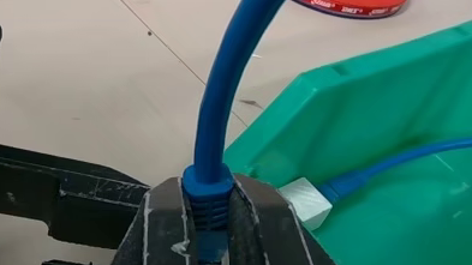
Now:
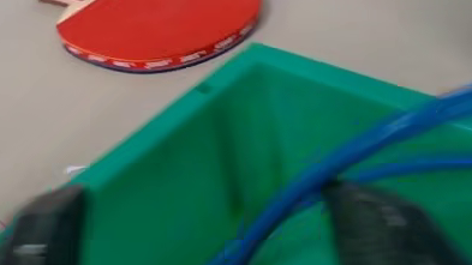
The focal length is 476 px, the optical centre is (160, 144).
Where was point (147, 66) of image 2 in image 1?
[312, 1]
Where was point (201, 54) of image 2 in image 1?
[358, 11]
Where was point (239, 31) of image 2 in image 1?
[391, 7]
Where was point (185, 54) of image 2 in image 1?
[347, 6]
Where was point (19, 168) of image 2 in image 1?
[204, 36]
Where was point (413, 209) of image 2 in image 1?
on the gripper
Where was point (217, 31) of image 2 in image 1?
out of view
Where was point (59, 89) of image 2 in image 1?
out of view
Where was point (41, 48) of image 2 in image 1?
out of view
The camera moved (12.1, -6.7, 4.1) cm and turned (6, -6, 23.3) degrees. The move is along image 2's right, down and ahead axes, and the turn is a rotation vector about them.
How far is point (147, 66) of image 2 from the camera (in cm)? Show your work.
In image 1: (312, 1)
Lens distortion: small
Without the rotation = (312, 1) rotated by (-6, 6, -23.3) degrees = (301, -9)
Disparity in x = 301 - 147 = 154 px
Pixels from centre = 301 - 160 = 141 px
Depth = (focal length * move right - pixels from centre * move ahead) / disparity = (476 * 12.1 - 141 * 4.1) / 154 = (5759.6 - 578.1) / 154 = 5181.5 / 154 = 33.6 cm
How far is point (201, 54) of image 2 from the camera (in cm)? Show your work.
In image 1: (358, 11)
Lens distortion: small
Without the rotation = (358, 11) rotated by (-6, 6, -23.3) degrees = (349, -20)
Disparity in x = 349 - 201 = 148 px
Pixels from centre = 349 - 160 = 189 px
Depth = (focal length * move right - pixels from centre * move ahead) / disparity = (476 * 12.1 - 189 * 4.1) / 148 = (5759.6 - 774.9) / 148 = 4984.7 / 148 = 33.7 cm
